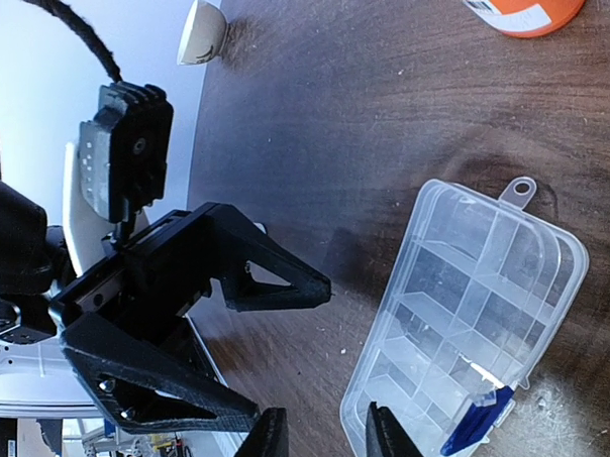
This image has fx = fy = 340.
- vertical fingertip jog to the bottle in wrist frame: 4.8 inches up
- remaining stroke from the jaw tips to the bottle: 2.0 inches
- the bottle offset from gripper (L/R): 2.6 inches right
